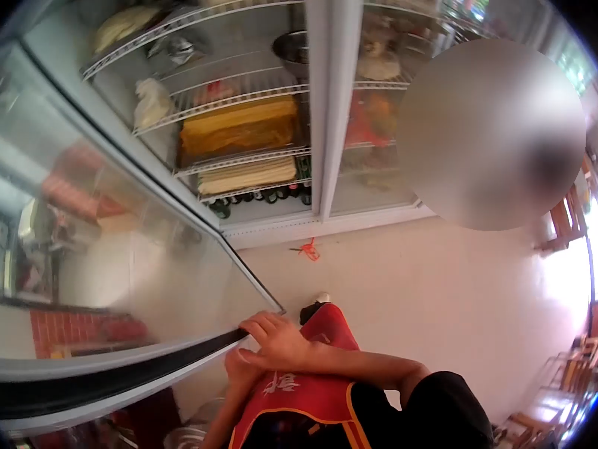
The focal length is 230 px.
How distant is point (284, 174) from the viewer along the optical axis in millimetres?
925

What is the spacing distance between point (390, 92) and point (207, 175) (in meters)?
0.797

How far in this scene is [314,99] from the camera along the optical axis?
19.89 inches

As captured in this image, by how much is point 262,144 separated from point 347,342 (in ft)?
2.227

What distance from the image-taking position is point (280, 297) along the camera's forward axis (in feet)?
5.163

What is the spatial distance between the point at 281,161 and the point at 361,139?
1.135ft

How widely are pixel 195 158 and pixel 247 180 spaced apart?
0.246m

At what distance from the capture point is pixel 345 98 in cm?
46.2

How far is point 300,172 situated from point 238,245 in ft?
1.838

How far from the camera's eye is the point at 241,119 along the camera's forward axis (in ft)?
2.538

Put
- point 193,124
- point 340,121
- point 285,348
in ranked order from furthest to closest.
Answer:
point 193,124
point 340,121
point 285,348

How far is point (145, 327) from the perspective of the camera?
1.341 m

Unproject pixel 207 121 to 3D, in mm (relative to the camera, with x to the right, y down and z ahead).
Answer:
(-348, -405, 776)

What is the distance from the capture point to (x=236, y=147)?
2.482ft

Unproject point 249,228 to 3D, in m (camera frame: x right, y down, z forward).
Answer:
(-0.278, 0.024, 1.270)

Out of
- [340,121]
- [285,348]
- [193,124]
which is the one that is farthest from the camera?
[193,124]

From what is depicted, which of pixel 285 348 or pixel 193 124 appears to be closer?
pixel 285 348

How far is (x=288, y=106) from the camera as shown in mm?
780

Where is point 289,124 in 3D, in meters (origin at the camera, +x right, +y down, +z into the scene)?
(-0.032, -0.356, 0.765)

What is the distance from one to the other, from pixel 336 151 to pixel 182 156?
558 mm

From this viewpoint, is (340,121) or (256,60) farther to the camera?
(256,60)

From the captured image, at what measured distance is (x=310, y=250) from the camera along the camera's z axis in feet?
4.960
